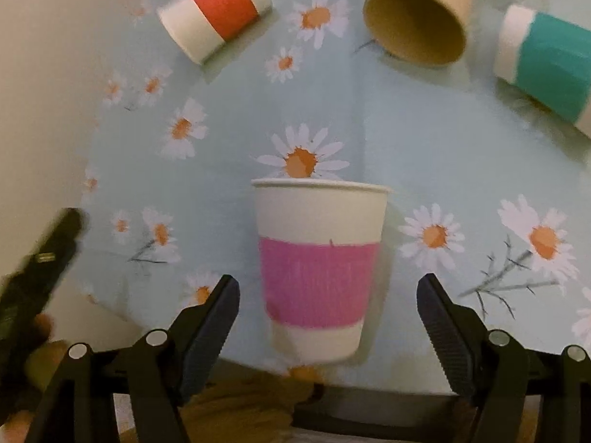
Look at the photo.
<question>Which direction, right or left as seen in the image, should the brown bowl-like cup near (x=419, y=14) be nudged to get it farther from the pink-banded paper cup near (x=319, y=231)?</question>
<answer>Right.</answer>
<question>If this photo were turned upside down, would the pink-banded paper cup near (x=319, y=231) show up to the left or right of the brown bowl-like cup near (x=419, y=14)?</question>
<answer>Right.</answer>
<question>Cropping slivers off the image's upper edge, which object is lost sooner, the brown bowl-like cup near (x=419, y=14) or the pink-banded paper cup near (x=319, y=231)?</question>
<answer>The brown bowl-like cup.</answer>
